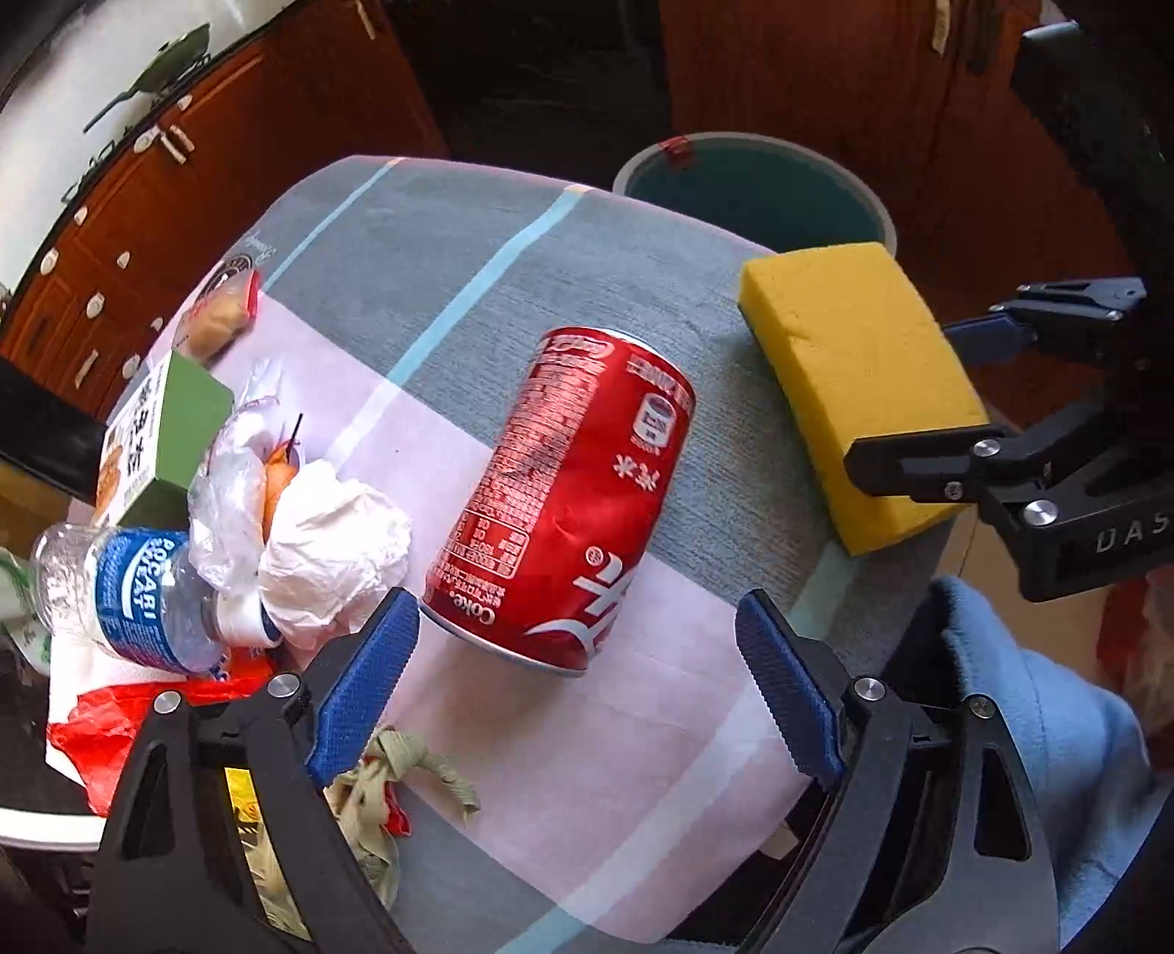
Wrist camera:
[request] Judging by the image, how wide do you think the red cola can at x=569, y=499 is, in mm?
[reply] The breadth of the red cola can at x=569, y=499 is about 49mm.
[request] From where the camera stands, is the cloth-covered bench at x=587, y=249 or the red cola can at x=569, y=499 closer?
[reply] Out of the cloth-covered bench at x=587, y=249 and the red cola can at x=569, y=499, closest to the camera is the red cola can.
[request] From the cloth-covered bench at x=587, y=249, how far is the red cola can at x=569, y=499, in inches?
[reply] The distance from the cloth-covered bench at x=587, y=249 to the red cola can at x=569, y=499 is 6.3in.
